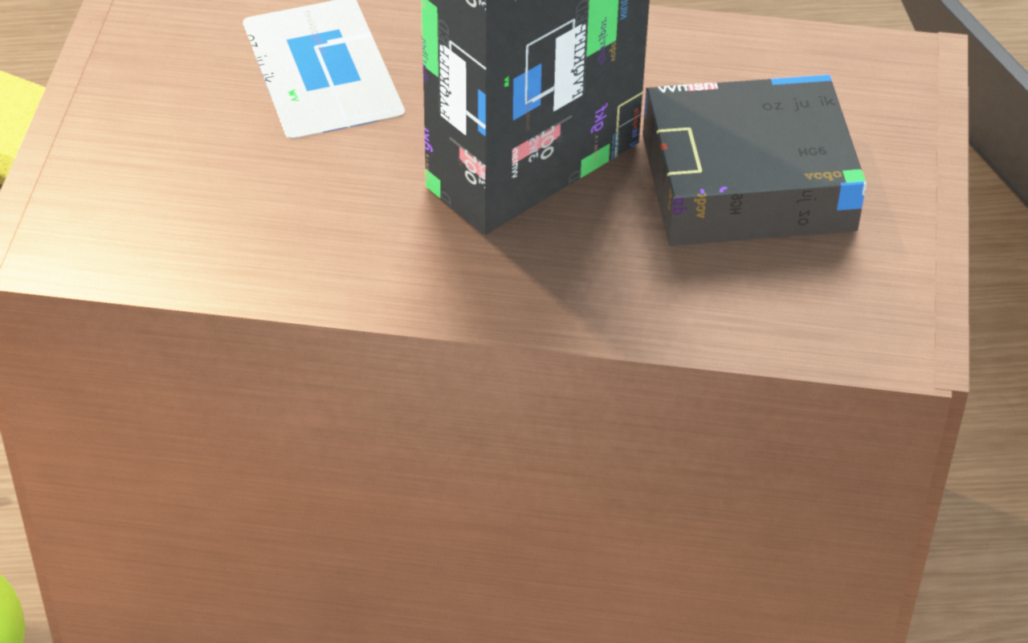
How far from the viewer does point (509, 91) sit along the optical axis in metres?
0.861

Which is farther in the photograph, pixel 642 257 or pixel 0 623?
pixel 0 623

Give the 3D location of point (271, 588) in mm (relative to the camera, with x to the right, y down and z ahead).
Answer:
(-113, 125, 1012)

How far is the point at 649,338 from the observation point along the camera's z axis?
87.1 cm

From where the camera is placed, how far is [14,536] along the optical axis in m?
1.187

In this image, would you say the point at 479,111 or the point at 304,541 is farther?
the point at 304,541

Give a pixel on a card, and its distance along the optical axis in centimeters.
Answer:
(322,68), 98.0 centimeters

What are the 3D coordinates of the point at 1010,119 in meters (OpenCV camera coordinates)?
(0.283, -0.115, 1.235)

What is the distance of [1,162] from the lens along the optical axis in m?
1.348

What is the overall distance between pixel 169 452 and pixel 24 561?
26.6 centimetres

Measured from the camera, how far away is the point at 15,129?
1.353 metres

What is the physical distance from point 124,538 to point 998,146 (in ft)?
2.019

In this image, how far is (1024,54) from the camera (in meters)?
1.476

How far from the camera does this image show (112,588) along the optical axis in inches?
40.58

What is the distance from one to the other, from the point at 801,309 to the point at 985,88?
16.22 inches

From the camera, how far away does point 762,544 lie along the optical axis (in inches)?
36.87

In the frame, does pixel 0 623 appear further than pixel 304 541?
Yes

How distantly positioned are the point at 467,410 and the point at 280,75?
187mm
